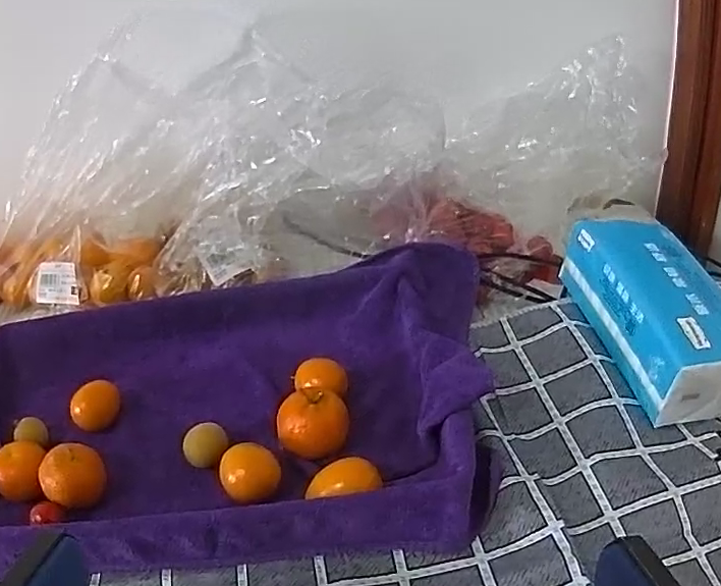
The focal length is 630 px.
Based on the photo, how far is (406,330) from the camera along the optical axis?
421mm

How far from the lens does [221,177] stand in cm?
49.0

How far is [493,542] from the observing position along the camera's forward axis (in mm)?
310

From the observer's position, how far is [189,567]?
30.7cm

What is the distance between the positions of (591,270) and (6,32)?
545 mm

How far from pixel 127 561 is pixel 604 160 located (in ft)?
1.60

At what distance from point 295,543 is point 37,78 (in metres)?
0.48

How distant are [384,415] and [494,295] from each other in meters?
0.15

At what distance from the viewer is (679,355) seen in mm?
334

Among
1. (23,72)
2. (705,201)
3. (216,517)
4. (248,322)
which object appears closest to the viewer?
(216,517)

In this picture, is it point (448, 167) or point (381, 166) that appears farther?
point (448, 167)

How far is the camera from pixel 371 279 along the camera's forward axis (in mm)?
467

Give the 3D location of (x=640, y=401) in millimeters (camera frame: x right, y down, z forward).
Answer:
(180, 66, 371)

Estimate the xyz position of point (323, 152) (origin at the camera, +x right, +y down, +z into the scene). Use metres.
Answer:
(-0.026, -0.100, 0.439)

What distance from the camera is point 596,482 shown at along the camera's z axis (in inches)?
12.79

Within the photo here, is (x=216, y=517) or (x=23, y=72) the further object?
(x=23, y=72)

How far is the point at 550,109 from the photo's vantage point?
20.55 inches

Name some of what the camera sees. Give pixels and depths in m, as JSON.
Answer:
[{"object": "blue tissue pack", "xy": [662, 321], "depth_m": 0.354}]
